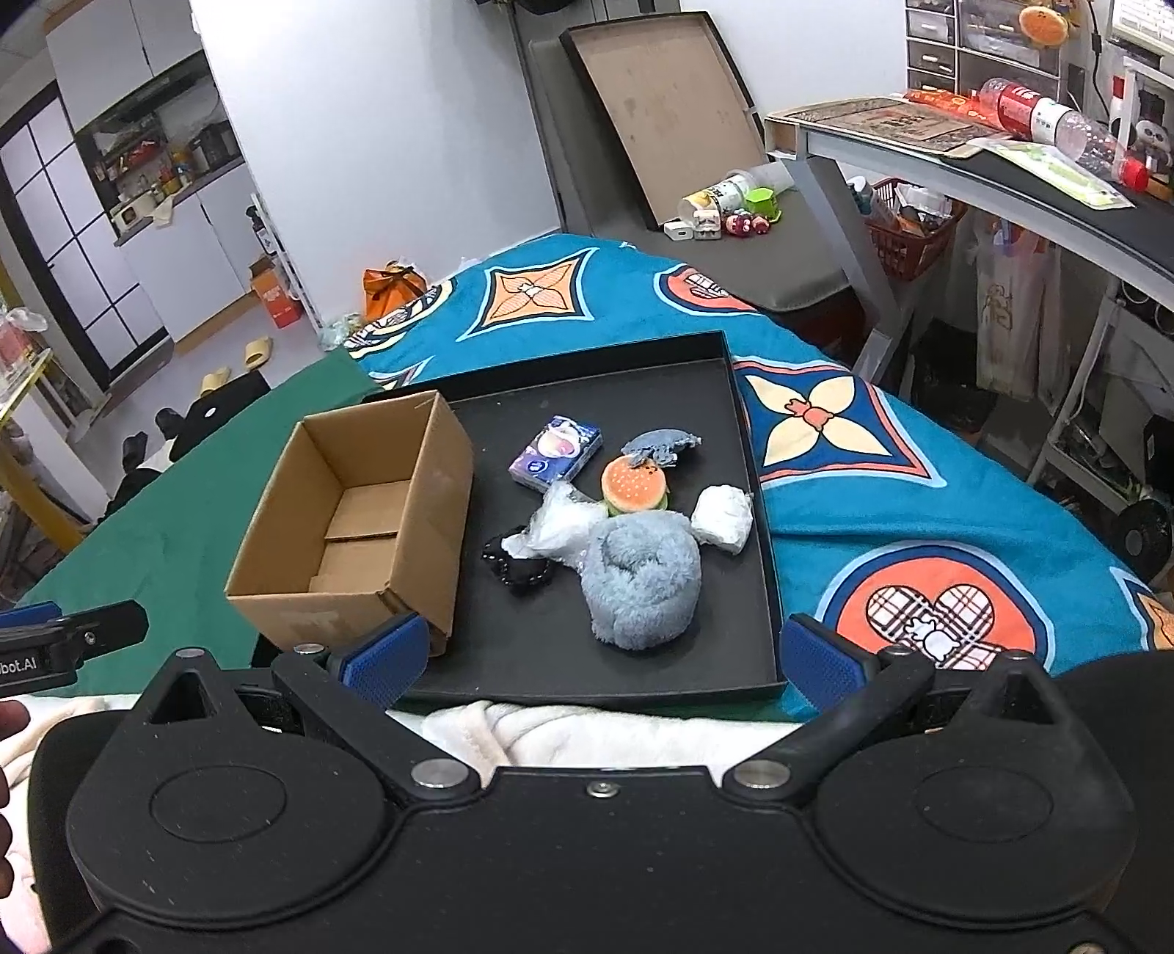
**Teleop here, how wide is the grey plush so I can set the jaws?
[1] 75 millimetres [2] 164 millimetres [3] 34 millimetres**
1

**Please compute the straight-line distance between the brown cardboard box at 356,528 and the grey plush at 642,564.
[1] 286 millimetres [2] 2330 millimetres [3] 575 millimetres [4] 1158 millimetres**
1

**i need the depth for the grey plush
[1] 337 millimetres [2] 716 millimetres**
1

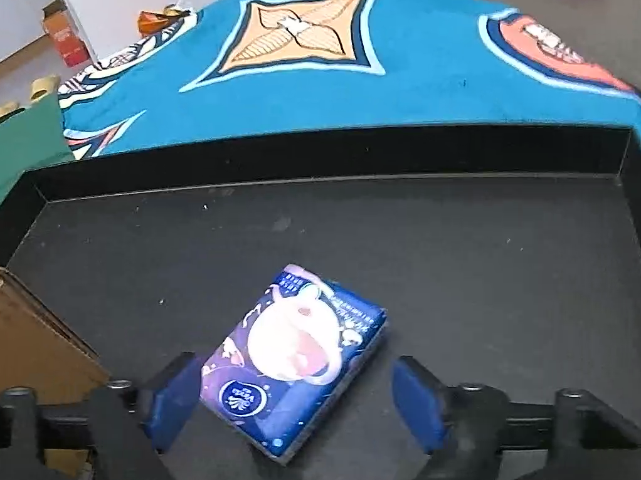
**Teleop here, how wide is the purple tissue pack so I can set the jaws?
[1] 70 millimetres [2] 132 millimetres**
1

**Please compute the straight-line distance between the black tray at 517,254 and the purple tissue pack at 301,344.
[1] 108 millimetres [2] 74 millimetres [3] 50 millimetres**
1

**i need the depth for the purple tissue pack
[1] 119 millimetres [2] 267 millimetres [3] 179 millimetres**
3

